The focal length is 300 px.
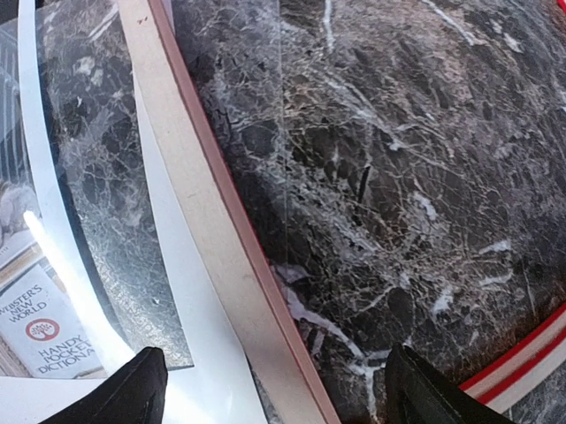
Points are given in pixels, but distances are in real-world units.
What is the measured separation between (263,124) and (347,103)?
4.0 cm

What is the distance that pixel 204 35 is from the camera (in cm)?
13.2

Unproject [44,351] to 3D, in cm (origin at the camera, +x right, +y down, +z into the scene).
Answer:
(-12.8, 7.7, 12.2)

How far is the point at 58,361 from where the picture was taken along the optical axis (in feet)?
0.401

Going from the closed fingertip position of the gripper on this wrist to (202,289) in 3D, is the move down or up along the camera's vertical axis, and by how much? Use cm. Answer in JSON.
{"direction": "up", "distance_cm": 1.8}

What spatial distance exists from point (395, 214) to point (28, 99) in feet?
0.684

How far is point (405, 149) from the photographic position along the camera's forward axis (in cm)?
12.8

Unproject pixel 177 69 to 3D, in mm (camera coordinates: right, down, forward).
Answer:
(-41, -60, 113)

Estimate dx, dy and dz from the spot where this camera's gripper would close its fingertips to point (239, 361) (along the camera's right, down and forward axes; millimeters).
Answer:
(-17, 16, 32)

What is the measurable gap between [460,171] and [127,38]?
0.169 metres

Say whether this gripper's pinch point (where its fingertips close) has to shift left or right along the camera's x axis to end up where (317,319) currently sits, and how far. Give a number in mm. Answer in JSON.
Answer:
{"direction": "right", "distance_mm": 18}

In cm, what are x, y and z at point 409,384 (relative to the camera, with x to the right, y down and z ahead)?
(4.2, 5.4, 7.8)

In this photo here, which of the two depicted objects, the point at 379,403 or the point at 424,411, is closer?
the point at 424,411

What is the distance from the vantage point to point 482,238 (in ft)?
0.413

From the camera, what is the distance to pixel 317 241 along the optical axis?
127 millimetres

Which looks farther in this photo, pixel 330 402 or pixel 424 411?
pixel 330 402

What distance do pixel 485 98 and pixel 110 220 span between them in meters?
0.203

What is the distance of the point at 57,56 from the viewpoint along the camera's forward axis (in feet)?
0.438

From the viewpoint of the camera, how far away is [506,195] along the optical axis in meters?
0.126

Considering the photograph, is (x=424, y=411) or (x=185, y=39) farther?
(x=185, y=39)

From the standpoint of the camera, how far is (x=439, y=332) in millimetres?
125

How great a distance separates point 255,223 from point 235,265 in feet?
0.085

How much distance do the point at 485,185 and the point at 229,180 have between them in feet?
0.409

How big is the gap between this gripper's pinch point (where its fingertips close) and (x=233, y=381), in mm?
46

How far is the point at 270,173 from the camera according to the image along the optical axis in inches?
5.07
